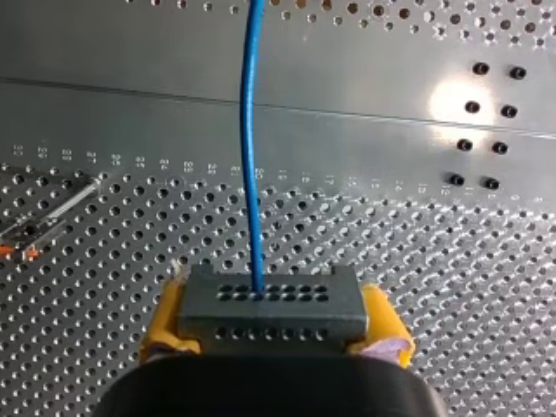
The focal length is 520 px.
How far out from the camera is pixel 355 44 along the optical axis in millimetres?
416

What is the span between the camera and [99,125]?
42.6 cm

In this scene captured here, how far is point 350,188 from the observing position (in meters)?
0.448

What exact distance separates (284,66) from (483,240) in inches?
9.06

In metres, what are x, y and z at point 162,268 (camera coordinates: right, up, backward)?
(-0.103, -0.053, -0.462)

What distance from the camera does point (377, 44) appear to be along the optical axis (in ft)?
1.366

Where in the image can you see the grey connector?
(270, 304)

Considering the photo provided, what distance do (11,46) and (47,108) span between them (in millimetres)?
53

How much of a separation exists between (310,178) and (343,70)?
90 millimetres

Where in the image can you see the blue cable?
(247, 148)

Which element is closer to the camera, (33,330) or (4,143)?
(4,143)

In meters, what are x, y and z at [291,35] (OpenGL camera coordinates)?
(0.010, 0.134, -0.412)

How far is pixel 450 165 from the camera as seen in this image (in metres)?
0.445

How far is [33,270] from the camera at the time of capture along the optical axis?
0.458 m

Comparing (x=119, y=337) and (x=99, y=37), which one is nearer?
(x=99, y=37)

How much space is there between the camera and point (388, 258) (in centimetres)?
46.9

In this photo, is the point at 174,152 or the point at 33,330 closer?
the point at 174,152

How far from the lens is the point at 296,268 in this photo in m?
0.471

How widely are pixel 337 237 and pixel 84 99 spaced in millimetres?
240
